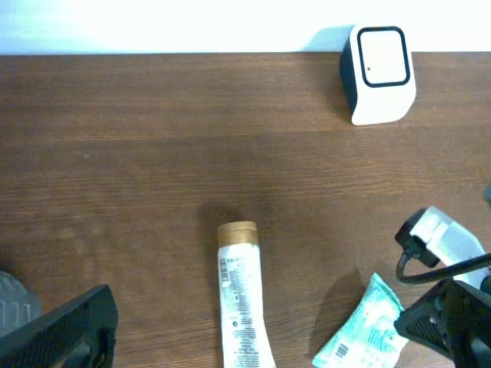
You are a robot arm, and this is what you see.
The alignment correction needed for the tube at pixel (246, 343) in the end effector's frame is 3.9 cm left and 23.2 cm down.
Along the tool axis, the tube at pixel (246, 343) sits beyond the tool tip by 16.8 cm.
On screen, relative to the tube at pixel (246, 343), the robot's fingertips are higher.
